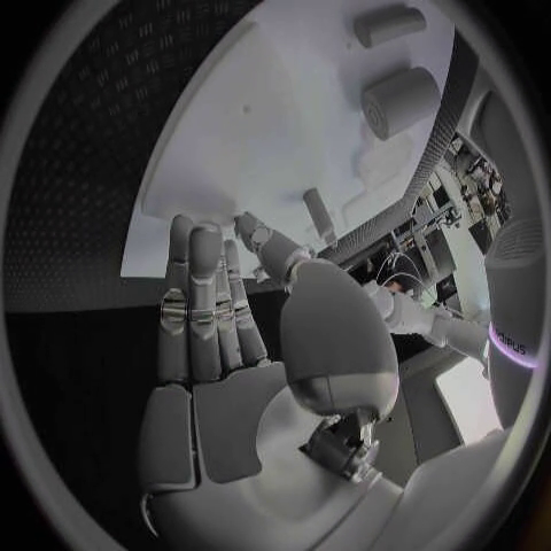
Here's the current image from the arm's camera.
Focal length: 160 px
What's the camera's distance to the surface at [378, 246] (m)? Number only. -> 1.265
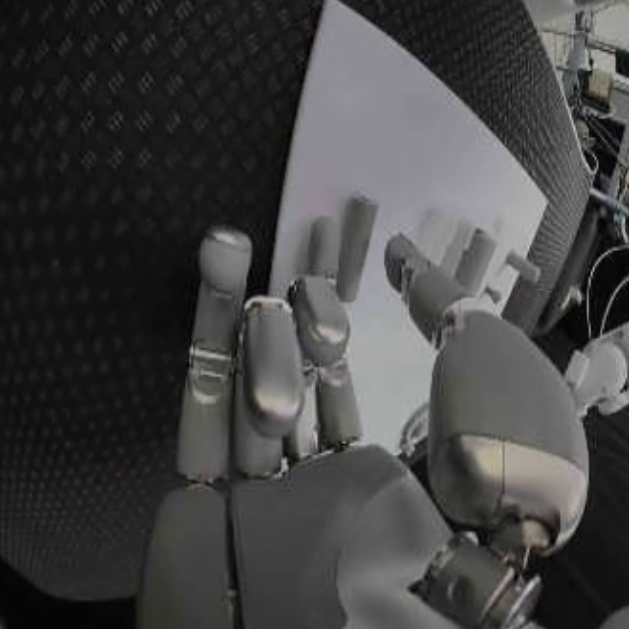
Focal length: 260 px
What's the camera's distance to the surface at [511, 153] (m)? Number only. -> 0.177
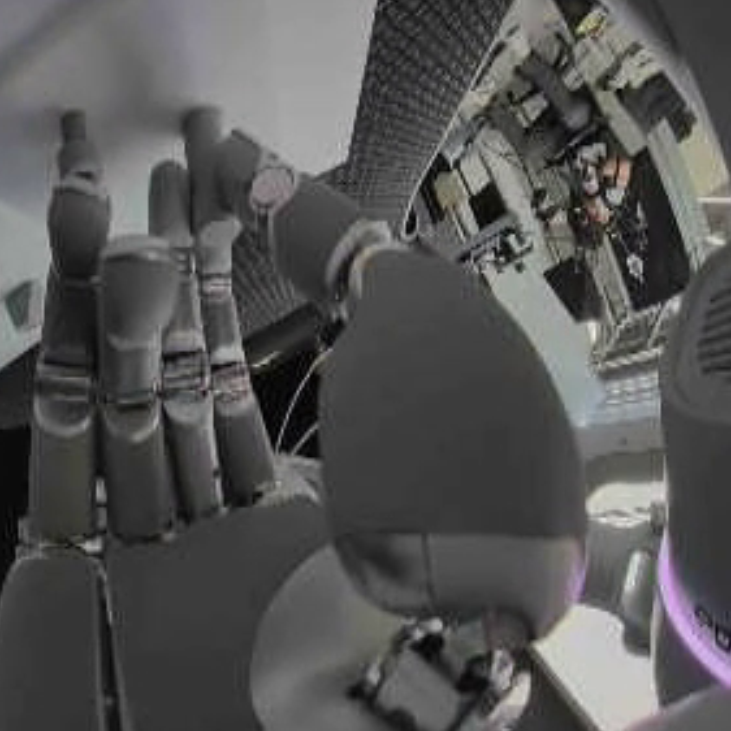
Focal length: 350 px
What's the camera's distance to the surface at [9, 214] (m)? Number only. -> 0.081
